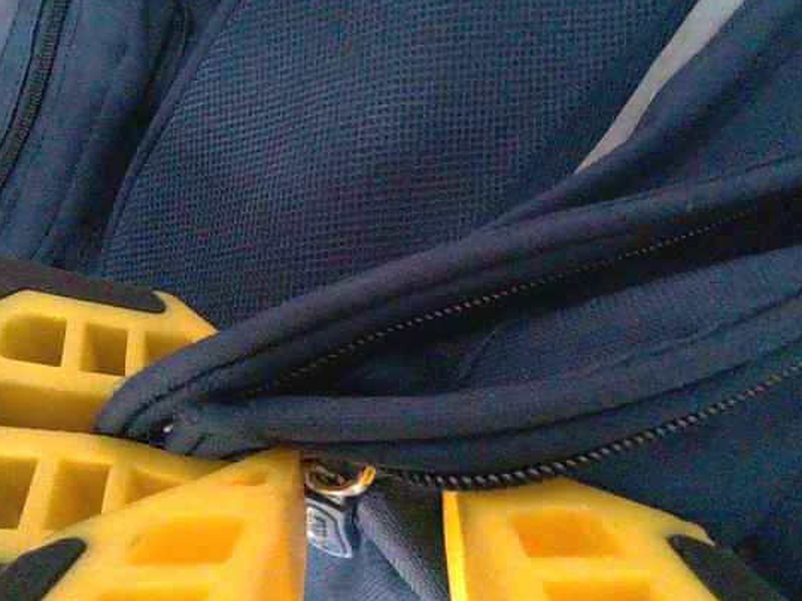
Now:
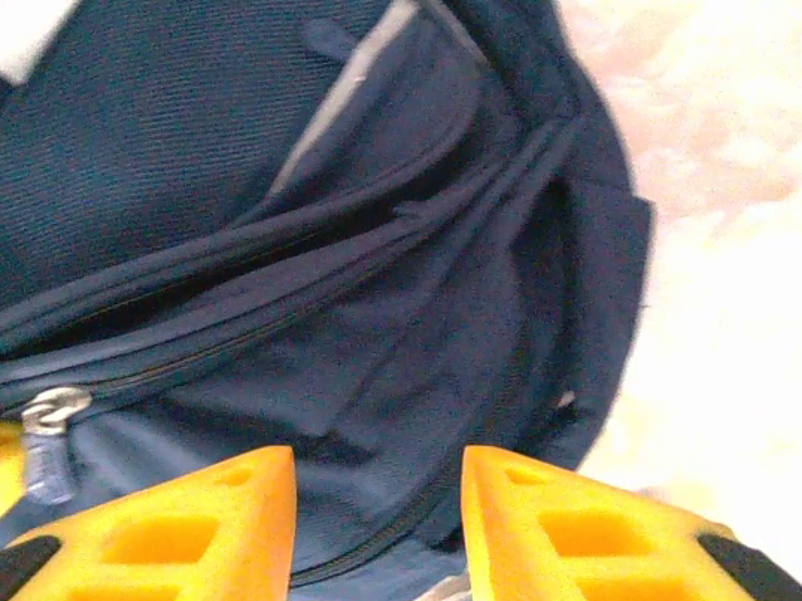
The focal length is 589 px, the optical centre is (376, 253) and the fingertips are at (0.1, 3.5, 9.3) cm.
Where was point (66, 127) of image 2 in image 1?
[306, 21]
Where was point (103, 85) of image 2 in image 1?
out of view
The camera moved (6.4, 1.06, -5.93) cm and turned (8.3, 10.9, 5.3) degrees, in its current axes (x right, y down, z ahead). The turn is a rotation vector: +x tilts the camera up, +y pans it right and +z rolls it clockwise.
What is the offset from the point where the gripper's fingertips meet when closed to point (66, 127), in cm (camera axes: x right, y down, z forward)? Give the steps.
Match in image 1: (306, 21)
Lens distortion: small
Corrected for the turn = (306, 21) rotated by (-8.3, -10.9, -5.3) degrees = (177, 120)
Parallax in x = 177 - 66 = 111 px
Pixels from centre = 177 - 376 = -199 px
Depth = (focal length * move right - pixels from centre * move ahead) / parallax = (589 * 6.4 - (-199) * (-5.93)) / 111 = (3769.6 - 1180.07) / 111 = 2589.53 / 111 = 23.3 cm
Right of the camera ≈ -12.4 cm
Down from the camera ≈ -5.1 cm
From the fingertips = (right, down, depth) - fingertips = (-12.4, -5.1, 23.3) - (0.1, 3.5, 9.3) = (-12.5, -8.6, 14.0) cm
Between the fingers? no
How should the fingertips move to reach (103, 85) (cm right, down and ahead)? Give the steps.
Match in image 1: out of view, so can't triangulate
Depth by eye ≈ 22.7 cm
Right of the camera = (x - centre x) * depth / focal length = (103 - 376) * 22.7 / 589 = -10.5 cm
Down from the camera = (y - centre y) * depth / focal length = (85 - 253) * 22.7 / 589 = -6.5 cm
From the fingertips = (right, down, depth) - fingertips = (-10.5, -6.5, 22.7) - (0.1, 3.5, 9.3) = (-10.6, -10.0, 13.4) cm
Between the fingers? no
